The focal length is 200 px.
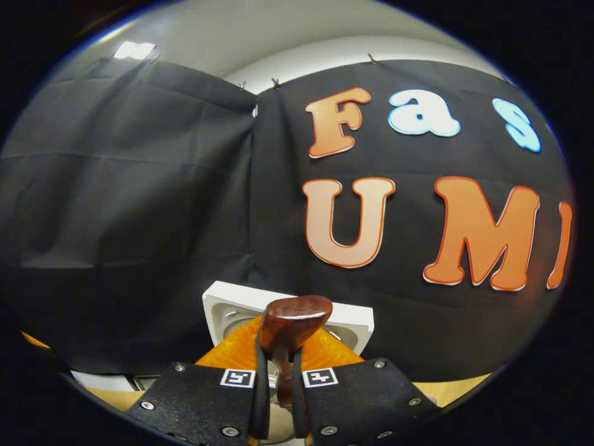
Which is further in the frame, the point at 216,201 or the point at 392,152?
the point at 216,201

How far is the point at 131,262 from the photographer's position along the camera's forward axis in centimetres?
51.5

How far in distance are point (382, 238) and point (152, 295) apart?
83.8cm

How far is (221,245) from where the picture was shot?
0.850 m

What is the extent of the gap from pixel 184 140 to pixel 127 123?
10.98 inches

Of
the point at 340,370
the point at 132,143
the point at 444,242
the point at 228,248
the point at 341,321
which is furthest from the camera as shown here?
the point at 228,248

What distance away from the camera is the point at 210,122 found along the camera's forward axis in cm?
78.2

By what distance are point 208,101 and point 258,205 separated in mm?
677

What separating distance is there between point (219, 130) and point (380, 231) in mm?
869

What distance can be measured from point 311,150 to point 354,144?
0.172 meters

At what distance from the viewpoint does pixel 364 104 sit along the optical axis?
556 millimetres

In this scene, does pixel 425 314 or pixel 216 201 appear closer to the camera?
pixel 425 314

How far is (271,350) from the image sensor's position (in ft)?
0.280

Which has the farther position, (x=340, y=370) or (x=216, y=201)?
(x=216, y=201)

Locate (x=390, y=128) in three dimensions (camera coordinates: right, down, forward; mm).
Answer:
(301, -332, 506)

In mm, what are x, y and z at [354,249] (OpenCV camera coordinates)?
(175, 89, 579)

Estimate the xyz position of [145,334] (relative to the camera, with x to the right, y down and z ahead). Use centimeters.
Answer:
(-57.8, 49.6, 48.3)

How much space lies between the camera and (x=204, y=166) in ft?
2.488

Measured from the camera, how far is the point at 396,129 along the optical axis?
49.4cm

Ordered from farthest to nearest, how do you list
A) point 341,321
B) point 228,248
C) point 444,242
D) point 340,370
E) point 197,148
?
point 228,248
point 197,148
point 444,242
point 341,321
point 340,370

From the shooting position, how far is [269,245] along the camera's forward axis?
2.659 feet

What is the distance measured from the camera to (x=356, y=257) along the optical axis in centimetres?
57.3

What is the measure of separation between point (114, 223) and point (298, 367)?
724 mm
